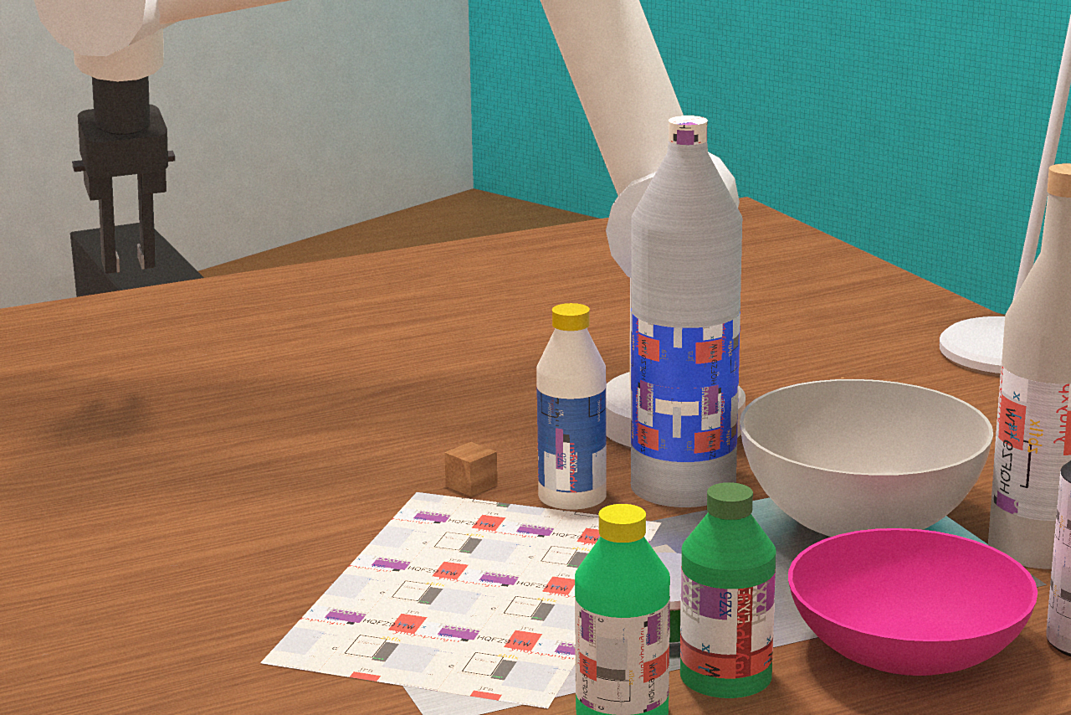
Question: How far back from the lens is the bowl at pixel (911, 599)? Measure in centimetres. A rough figure will do. Use a full sentence.
Answer: Measured from the camera, the bowl at pixel (911, 599) is 139 cm away.

Question: which is deeper the bottle at pixel (571, 414) or the spot at pixel (929, 95)
Use a full sentence.
Answer: Of the pair the bottle at pixel (571, 414) and the spot at pixel (929, 95), the one farther out is the spot at pixel (929, 95).

Question: depth check: the spot at pixel (720, 645) vs the spot at pixel (0, 563), which is farther
Use a full sentence.
Answer: Of the spot at pixel (720, 645) and the spot at pixel (0, 563), the more remote from the camera is the spot at pixel (0, 563).

Question: Of the spot at pixel (17, 93) and the spot at pixel (521, 527), which one is farther from the camera? Use a full sentence.
Answer: In terms of distance to the camera, between the spot at pixel (521, 527) and the spot at pixel (17, 93) the larger belongs to the spot at pixel (17, 93).

Question: Need depth of the spot at pixel (156, 47) from the camera. Measure in centimetres. A rough figure will do. Use a full sentence.
Answer: Relative to the camera, the spot at pixel (156, 47) sits at a depth of 164 cm.

Question: what's the real distance the spot at pixel (616, 578) to the bowl at pixel (911, 599)
Measure in centimetres. A rough figure will do. Use a full sentence.
Answer: The spot at pixel (616, 578) and the bowl at pixel (911, 599) are 29 cm apart.

